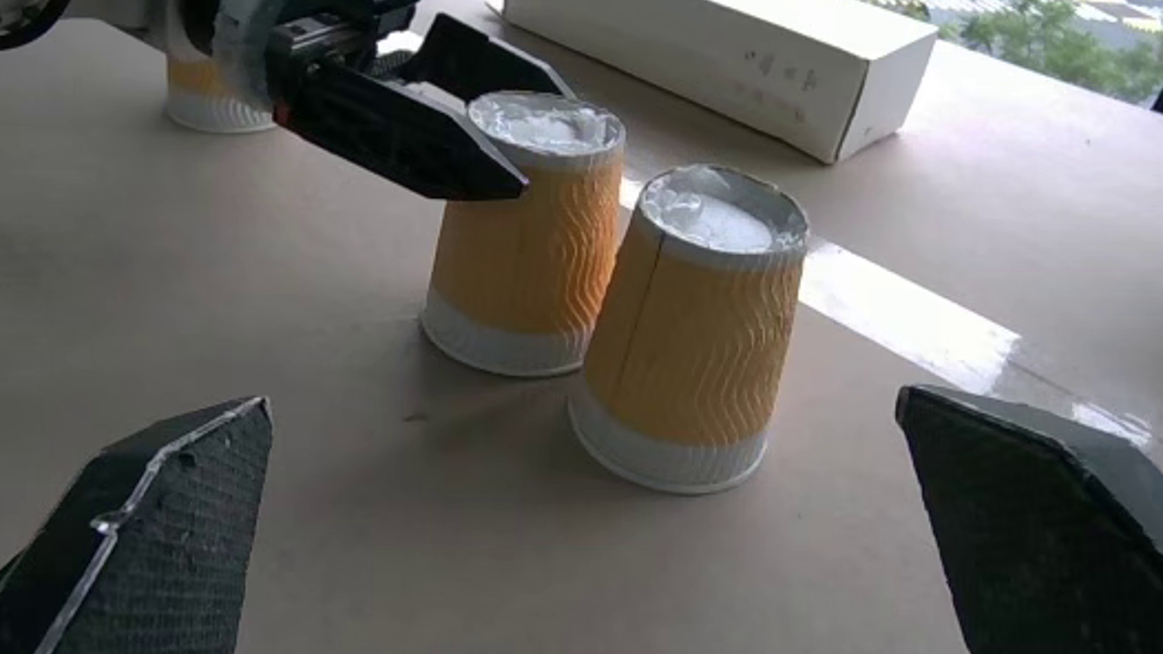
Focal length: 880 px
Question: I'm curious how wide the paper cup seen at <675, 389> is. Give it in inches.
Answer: My estimate is 2.2 inches.

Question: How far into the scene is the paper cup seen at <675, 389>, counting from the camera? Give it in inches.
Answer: It's about 10.2 inches away.

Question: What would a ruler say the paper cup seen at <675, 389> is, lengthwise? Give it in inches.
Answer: around 4.0 inches

